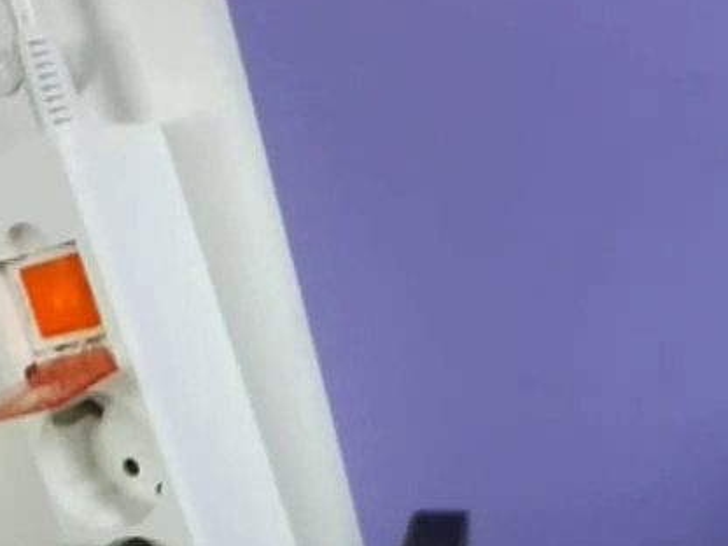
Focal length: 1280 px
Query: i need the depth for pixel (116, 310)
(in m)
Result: 0.354 m.
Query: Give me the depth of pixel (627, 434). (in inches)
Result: 12.9 in.
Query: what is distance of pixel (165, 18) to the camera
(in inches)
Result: 14.6 in.
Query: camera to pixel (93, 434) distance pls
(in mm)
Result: 372 mm.
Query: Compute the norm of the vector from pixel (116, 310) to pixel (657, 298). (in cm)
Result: 14.2 cm.
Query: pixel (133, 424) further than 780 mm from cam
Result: No.
